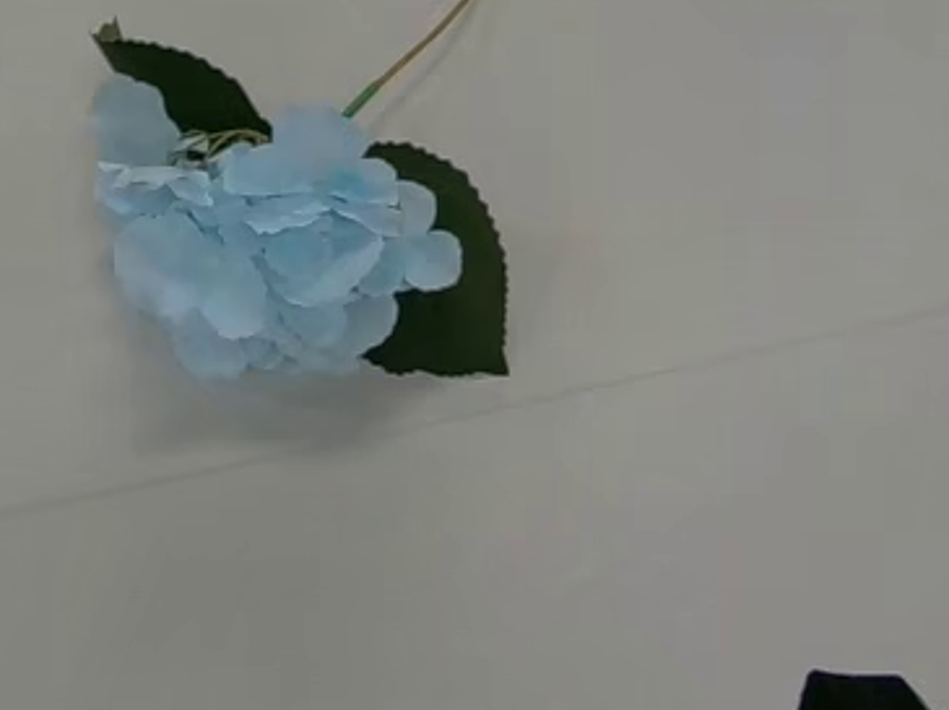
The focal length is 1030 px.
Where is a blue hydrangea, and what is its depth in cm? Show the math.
Position in the image: (297, 248)
Edges: (119, 230), (433, 219)
Size in pixels = √((433 - 119)² + (230 - 219)²) = 314 px
True size ≈ 12.1 cm
Depth = focal length × true size / size in pixels = 1030 × 12.1 / 314 = 39.7 cm
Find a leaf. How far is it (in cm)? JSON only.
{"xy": [471, 323], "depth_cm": 40.0}
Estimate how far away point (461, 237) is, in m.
0.396
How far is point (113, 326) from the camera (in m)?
0.448
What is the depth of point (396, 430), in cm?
40.2
